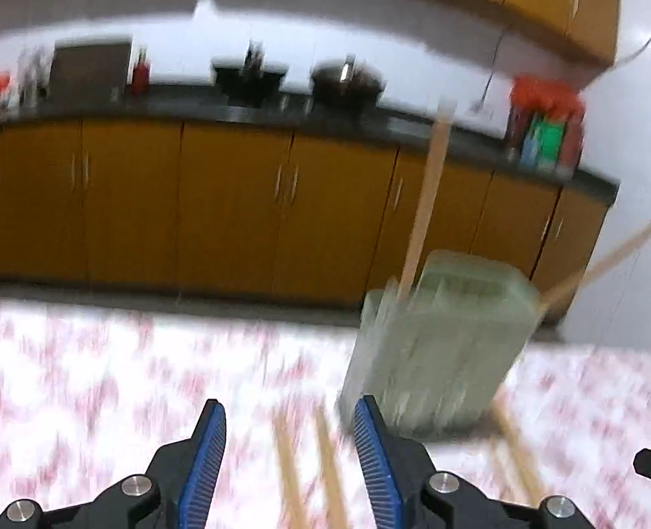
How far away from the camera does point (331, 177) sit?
1.413 m

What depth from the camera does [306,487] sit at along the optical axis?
26.1cm

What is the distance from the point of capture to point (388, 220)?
1.516 meters

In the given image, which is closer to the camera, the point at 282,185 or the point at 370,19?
the point at 282,185

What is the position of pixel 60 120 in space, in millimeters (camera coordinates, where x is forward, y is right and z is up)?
(1142, -927, 551)

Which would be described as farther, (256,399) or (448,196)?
(448,196)

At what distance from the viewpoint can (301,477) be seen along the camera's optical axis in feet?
0.881

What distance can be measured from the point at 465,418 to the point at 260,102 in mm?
1435

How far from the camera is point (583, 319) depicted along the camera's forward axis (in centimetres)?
175.1

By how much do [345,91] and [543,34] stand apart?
1.165 metres

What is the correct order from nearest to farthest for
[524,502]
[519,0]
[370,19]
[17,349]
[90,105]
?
1. [524,502]
2. [17,349]
3. [90,105]
4. [519,0]
5. [370,19]

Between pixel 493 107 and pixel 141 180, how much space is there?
5.812 ft

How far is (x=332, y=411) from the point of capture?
1.114 feet

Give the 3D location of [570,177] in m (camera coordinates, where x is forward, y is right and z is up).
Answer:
(1.727, 1.243, 0.466)

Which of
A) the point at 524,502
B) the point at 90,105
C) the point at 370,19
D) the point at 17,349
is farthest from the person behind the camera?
the point at 370,19

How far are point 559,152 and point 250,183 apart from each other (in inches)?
63.42

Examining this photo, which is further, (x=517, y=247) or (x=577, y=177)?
(x=577, y=177)

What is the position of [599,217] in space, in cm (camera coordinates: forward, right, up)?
(164.0, 136.1, 26.9)

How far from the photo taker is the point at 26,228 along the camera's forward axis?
50.50 inches

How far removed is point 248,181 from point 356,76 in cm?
59.4

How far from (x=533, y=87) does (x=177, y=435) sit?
221.8 centimetres

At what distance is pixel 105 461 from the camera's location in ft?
0.776

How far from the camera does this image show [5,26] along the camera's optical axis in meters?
1.310
